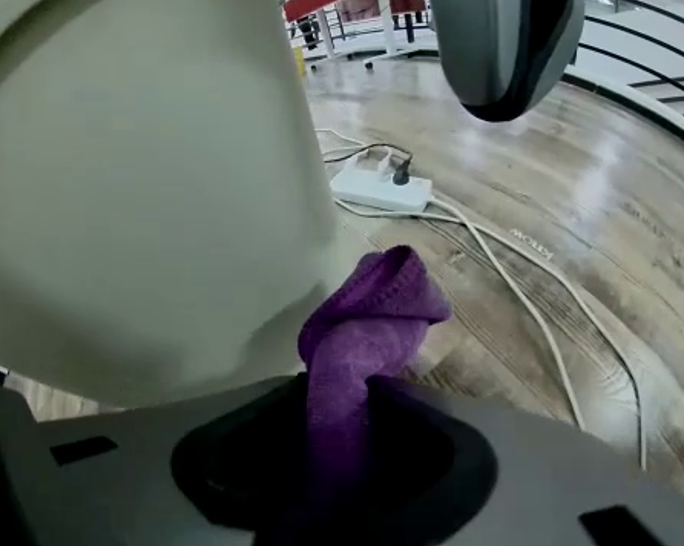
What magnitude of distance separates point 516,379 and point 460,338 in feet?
0.291

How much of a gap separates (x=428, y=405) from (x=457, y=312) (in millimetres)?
270

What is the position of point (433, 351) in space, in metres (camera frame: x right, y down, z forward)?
(0.119, 0.103, 0.285)

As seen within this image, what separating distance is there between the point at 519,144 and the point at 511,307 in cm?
51.1

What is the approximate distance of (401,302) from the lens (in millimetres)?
107

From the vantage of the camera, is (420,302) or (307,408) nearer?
(307,408)

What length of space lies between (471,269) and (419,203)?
0.153 metres

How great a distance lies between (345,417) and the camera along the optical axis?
0.081 meters

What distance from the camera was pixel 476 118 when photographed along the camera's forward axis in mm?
620

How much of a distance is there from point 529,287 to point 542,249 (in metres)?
0.089

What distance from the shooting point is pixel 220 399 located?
0.072m

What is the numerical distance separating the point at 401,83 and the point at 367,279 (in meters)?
1.376

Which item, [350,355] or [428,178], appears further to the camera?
[428,178]

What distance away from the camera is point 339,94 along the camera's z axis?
3.534 feet

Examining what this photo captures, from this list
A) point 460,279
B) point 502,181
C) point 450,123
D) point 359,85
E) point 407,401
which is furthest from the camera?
point 359,85

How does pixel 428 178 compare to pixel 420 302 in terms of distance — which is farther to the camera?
pixel 428 178

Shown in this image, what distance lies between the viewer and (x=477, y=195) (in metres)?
0.424

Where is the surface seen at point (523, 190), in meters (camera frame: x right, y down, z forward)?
(0.385, -0.170, 0.404)

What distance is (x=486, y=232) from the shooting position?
0.361 meters

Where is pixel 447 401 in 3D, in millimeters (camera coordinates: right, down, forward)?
(37, 45, 73)

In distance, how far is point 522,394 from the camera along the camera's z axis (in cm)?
22.5

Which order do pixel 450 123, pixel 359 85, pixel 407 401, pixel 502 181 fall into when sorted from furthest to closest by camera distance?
pixel 359 85 > pixel 450 123 > pixel 502 181 > pixel 407 401

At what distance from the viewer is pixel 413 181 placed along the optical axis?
0.444 m
